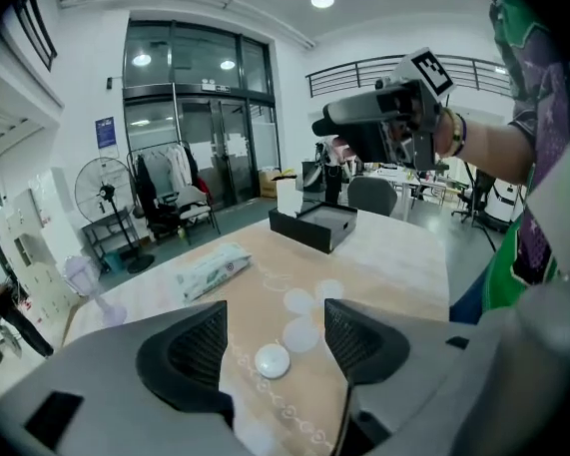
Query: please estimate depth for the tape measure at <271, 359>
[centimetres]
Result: 18.9 centimetres
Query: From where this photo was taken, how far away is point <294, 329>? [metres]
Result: 0.237 metres
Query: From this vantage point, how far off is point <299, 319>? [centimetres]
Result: 25.5 centimetres
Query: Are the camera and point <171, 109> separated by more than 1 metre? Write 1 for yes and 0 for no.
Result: 1
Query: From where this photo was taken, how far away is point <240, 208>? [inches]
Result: 135.9 inches
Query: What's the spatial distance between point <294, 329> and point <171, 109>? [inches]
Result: 143.1 inches
